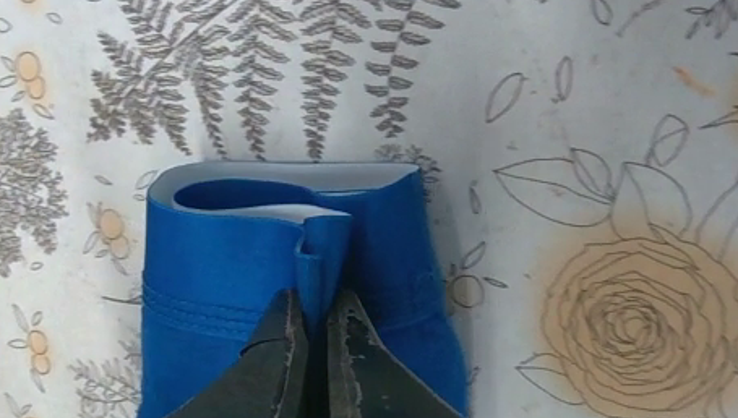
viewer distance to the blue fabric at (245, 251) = 0.138 m
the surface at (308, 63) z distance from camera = 0.177 m
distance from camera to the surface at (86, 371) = 0.231 m
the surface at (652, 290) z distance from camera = 0.150 m
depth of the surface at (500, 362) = 0.167 m
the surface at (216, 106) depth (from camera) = 0.191 m
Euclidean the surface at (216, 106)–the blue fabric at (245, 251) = 0.067 m
